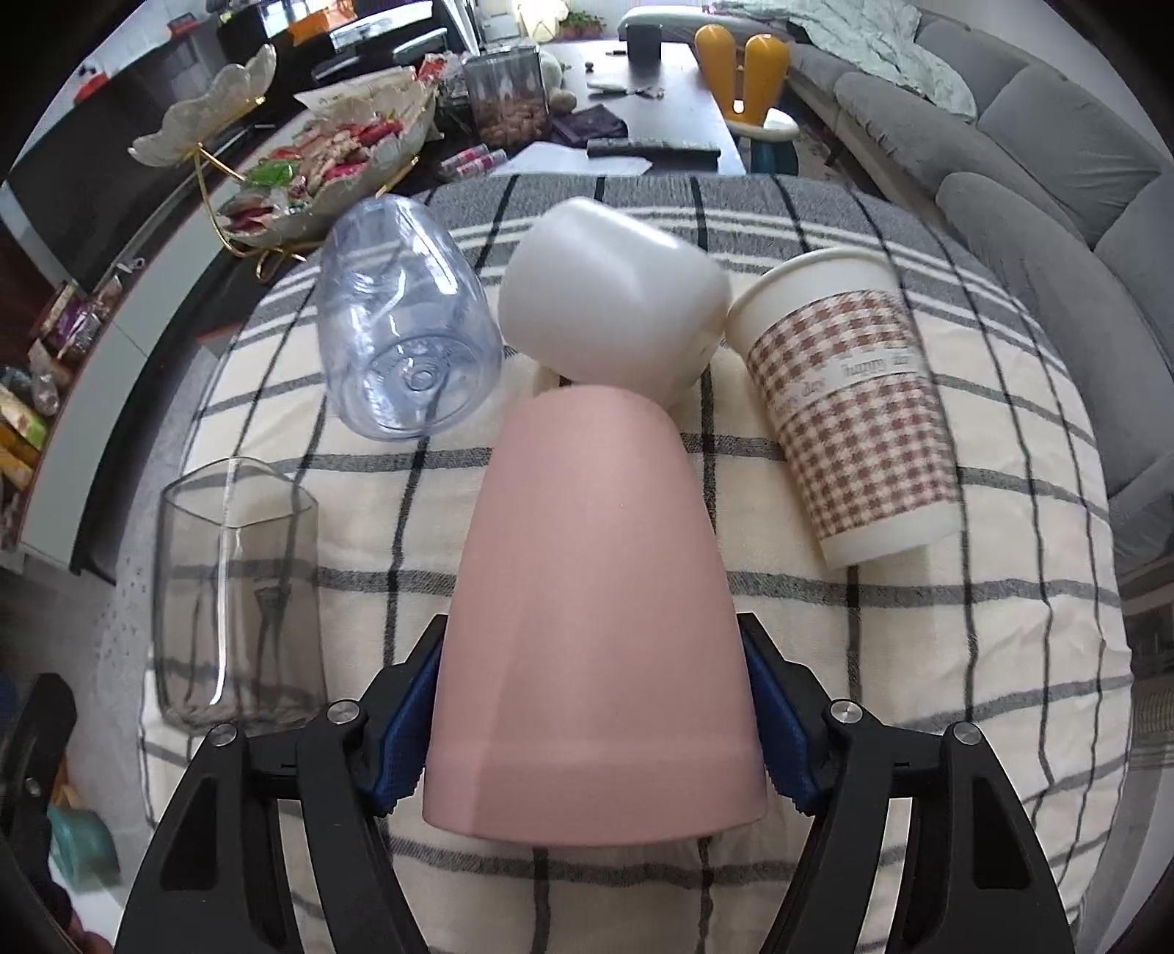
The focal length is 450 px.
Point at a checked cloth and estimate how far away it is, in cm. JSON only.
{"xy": [960, 627], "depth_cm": 12.8}
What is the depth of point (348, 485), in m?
0.169
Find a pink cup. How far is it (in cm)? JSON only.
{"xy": [593, 713], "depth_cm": 6.9}
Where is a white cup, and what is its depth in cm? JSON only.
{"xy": [605, 299], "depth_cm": 12.5}
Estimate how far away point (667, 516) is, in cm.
9.7
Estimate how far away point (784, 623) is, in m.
0.139
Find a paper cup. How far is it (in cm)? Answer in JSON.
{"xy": [825, 339], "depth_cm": 11.1}
